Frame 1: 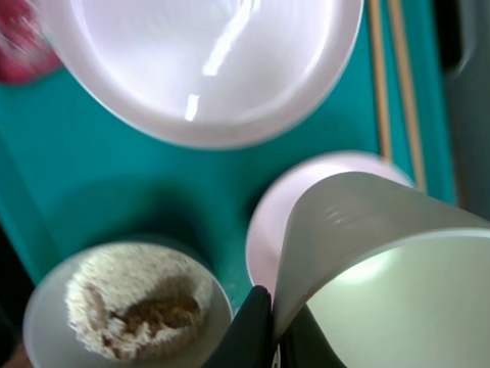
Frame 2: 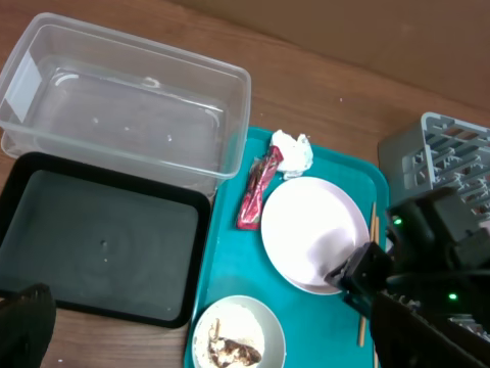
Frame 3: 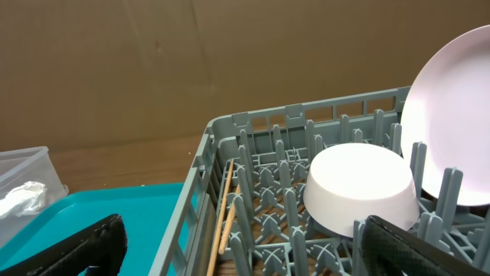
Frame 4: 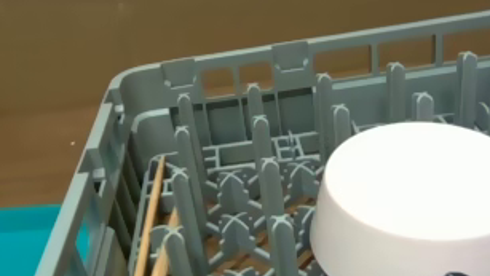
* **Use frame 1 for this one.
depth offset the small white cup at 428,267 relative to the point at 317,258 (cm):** 4.1
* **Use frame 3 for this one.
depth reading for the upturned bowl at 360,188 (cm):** 23.4
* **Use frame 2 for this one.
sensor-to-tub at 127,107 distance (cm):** 52.3
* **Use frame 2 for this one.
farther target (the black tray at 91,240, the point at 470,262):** black tray at 91,240
